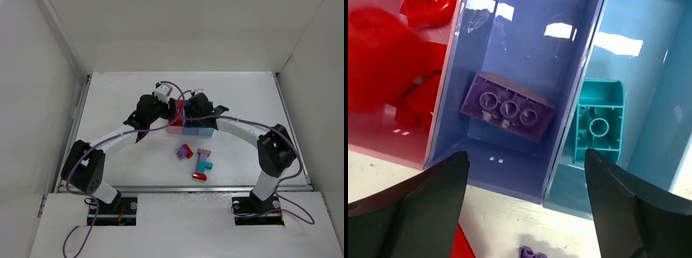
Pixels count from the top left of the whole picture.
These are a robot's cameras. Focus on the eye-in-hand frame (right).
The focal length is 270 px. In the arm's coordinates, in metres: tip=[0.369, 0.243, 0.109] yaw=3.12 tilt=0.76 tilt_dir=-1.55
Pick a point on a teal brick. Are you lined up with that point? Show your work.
Teal brick: pixel (600, 123)
Where the gripper would land if lowered vertically: (531, 138)
Error right in the image ≈ 0.049 m
Error up in the image ≈ 0.013 m
Image right, in the arm's axes = (cos(yaw), sin(yaw)) = (cos(3.12), sin(3.12)) = (-1.000, 0.022)
Image up, in the arm's axes = (-sin(yaw), cos(yaw)) = (-0.022, -1.000)
Move = error right · image right + error up · image up = 0.049 · (-1.000, 0.022) + 0.013 · (-0.022, -1.000) = (-0.049, -0.012) m
Target = tip + move = (0.369, 0.243) + (-0.049, -0.012) = (0.320, 0.231) m
Distance to move = √((-0.049)² + (-0.012)²) = 0.050 m
Lined up (within 0.02 m)? 0.050 ≥ 0.02, so no
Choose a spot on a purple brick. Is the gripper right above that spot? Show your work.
Purple brick: pixel (508, 107)
Where the gripper would land if lowered vertically: (531, 138)
Error right in the image ≈ -0.017 m
Error up in the image ≈ 0.024 m
Image right, in the arm's axes = (cos(yaw), sin(yaw)) = (cos(3.12), sin(3.12)) = (-1.000, 0.022)
Image up, in the arm's axes = (-sin(yaw), cos(yaw)) = (-0.022, -1.000)
Move = error right · image right + error up · image up = -0.017 · (-1.000, 0.022) + 0.024 · (-0.022, -1.000) = (0.016, -0.024) m
Target = tip + move = (0.369, 0.243) + (0.016, -0.024) = (0.385, 0.219) m
Distance to move = √(0.016² + (-0.024)²) = 0.029 m
Lined up (within 0.02 m)? 0.029 ≥ 0.02, so no
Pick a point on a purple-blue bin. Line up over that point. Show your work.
Purple-blue bin: pixel (521, 39)
Where the gripper would land if lowered vertically: (531, 138)
Error right in the image ≈ -0.008 m
Error up in the image ≈ 0.077 m
Image right, in the arm's axes = (cos(yaw), sin(yaw)) = (cos(3.12), sin(3.12)) = (-1.000, 0.022)
Image up, in the arm's axes = (-sin(yaw), cos(yaw)) = (-0.022, -1.000)
Move = error right · image right + error up · image up = -0.008 · (-1.000, 0.022) + 0.077 · (-0.022, -1.000) = (0.006, -0.077) m
Target = tip + move = (0.369, 0.243) + (0.006, -0.077) = (0.375, 0.166) m
Distance to move = √(0.006² + (-0.077)²) = 0.077 m
Already lined up (within 0.02 m)? 0.077 ≥ 0.02, so no
